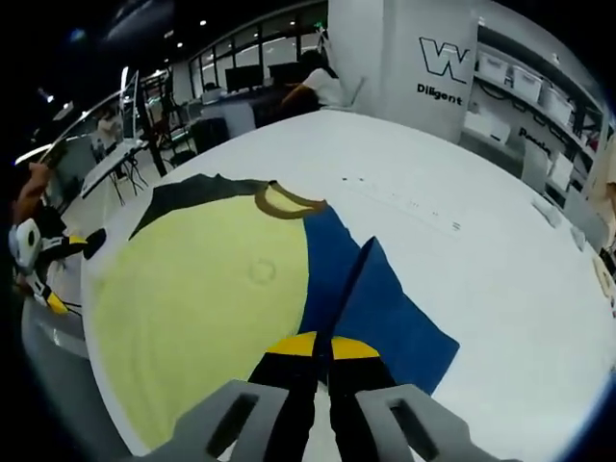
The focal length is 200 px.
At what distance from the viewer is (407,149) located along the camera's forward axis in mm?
523

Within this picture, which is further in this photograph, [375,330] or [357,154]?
[357,154]

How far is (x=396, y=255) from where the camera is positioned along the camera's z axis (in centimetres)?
25.7

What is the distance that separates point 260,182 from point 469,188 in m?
0.49

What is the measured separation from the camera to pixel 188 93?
3.64 m

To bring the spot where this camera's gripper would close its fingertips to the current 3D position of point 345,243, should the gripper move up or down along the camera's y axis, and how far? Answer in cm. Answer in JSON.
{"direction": "up", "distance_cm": 5.1}

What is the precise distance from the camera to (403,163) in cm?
45.3

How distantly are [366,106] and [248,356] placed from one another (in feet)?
8.12

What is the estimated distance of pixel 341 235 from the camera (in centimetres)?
27.7

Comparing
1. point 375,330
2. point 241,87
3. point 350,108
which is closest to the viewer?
point 375,330

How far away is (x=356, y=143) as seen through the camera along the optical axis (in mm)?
529

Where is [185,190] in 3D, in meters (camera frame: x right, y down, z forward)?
(-0.299, -0.114, 0.373)

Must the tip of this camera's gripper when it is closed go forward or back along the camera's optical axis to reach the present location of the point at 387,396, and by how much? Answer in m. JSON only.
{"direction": "back", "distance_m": 0.078}

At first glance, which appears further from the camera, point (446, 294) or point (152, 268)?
point (152, 268)

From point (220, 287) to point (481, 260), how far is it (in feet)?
1.24

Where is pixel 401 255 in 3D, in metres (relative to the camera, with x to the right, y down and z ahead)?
(0.111, 0.020, 0.257)

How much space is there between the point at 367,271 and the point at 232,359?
15.7 cm

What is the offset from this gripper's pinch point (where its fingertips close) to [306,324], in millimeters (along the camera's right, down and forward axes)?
(-24, 29, 65)

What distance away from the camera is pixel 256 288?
22.2 centimetres

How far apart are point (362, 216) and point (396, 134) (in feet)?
1.68

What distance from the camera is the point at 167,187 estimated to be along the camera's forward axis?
1.217 feet

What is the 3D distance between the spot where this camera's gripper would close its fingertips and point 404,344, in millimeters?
88

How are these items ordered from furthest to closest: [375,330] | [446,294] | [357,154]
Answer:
[357,154] > [446,294] > [375,330]

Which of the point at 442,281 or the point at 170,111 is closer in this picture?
the point at 442,281

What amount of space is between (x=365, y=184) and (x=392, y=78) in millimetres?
2364

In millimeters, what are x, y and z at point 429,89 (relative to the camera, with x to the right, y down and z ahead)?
(1235, -1701, 1549)

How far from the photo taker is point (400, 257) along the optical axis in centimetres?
25.4
